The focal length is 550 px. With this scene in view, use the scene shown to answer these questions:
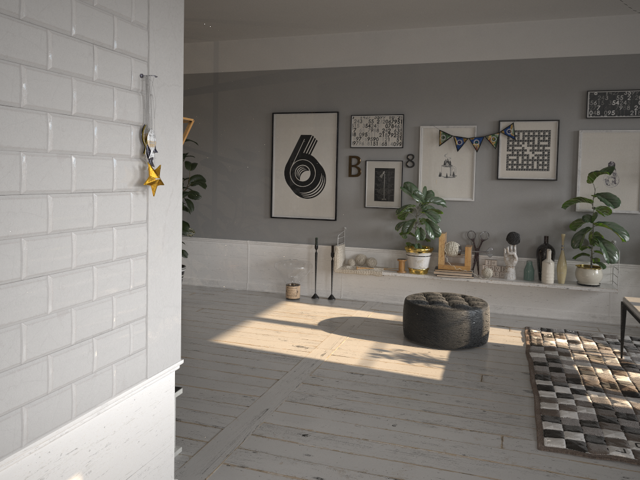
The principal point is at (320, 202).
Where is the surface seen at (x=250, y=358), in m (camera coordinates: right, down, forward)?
(-0.52, 1.18, 4.18)

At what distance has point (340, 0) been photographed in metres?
5.07

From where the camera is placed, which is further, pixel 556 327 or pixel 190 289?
pixel 190 289

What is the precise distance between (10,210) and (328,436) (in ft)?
6.87

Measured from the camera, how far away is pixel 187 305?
19.0 feet

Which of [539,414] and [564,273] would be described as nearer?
[539,414]

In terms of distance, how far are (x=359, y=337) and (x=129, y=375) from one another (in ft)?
9.93

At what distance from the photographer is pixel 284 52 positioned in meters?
6.44

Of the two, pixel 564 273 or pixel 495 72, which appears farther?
pixel 495 72

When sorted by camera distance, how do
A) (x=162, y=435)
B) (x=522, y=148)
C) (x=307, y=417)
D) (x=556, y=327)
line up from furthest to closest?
(x=522, y=148) > (x=556, y=327) > (x=307, y=417) > (x=162, y=435)

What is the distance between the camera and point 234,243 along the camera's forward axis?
6.73m

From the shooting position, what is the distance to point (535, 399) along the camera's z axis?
11.4ft

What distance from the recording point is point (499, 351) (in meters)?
4.48

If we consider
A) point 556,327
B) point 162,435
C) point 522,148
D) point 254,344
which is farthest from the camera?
point 522,148

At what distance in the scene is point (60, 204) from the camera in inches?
65.8

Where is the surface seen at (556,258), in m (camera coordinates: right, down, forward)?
(2.39, 0.57, 5.59)

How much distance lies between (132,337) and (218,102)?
5034mm

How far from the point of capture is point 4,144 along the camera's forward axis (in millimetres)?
1475

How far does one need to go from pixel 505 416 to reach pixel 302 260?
11.0ft

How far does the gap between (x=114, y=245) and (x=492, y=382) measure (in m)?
2.88

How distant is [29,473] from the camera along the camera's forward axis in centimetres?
162

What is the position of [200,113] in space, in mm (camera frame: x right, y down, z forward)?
(-1475, -1094, 6816)

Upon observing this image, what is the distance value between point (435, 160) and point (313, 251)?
1.73m
